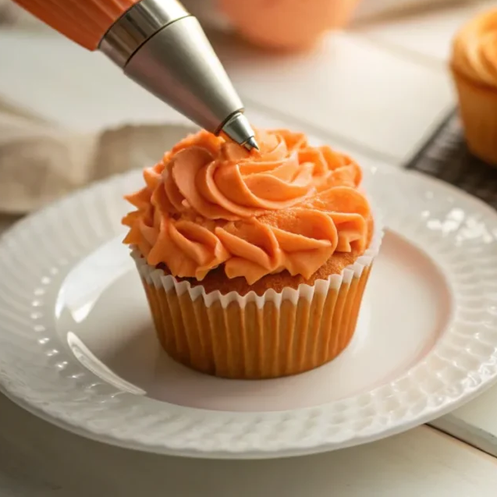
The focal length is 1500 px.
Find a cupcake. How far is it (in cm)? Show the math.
Location: (252, 253)
Opposite edges: (208, 133), (297, 372)
Span in pixels = √((297 - 208)² + (372 - 133)²) = 255 px
True span ≈ 7.2 cm
Depth = focal length × true span / span in pixels = 1500 × 7.2 / 255 = 42.4 cm
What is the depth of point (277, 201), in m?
0.422
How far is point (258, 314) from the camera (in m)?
0.424
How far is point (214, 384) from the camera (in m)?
0.432
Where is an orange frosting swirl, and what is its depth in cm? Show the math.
Location: (250, 207)
Opposite edges: (122, 221), (367, 202)
Span in pixels = √((367 - 122)² + (221 - 202)²) = 246 px
True span ≈ 6.9 cm
Depth = focal length × true span / span in pixels = 1500 × 6.9 / 246 = 42.1 cm
